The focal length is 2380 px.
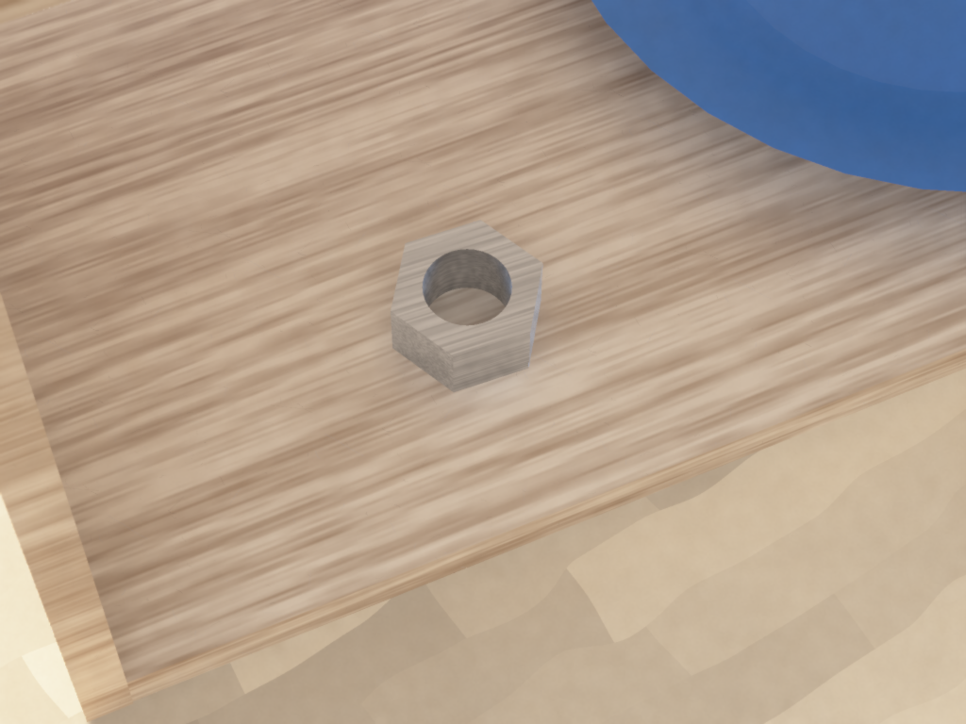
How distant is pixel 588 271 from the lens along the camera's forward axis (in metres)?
0.56

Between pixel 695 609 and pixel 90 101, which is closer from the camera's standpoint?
pixel 695 609

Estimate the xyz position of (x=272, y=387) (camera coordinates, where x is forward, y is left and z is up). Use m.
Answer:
(0.548, 0.049, -0.006)

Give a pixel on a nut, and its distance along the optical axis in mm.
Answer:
(462, 268), 554 mm

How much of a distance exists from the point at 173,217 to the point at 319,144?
40 millimetres

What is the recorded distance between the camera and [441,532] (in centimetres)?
53.0

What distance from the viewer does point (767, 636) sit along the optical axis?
53.0 cm

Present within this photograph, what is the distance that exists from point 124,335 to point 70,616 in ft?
0.33

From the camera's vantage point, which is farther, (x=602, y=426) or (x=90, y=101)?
(x=90, y=101)

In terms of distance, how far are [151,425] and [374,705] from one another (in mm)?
83

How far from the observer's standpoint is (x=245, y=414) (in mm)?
545

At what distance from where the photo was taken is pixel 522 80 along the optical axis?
59.2 cm

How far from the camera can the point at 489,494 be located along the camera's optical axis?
535mm

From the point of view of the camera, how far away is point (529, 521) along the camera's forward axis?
53.2 centimetres

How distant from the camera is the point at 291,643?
52.8 cm

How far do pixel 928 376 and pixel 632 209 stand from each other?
81mm

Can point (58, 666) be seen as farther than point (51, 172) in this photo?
No

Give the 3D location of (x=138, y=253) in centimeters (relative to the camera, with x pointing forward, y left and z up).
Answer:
(56.6, 8.2, 2.6)
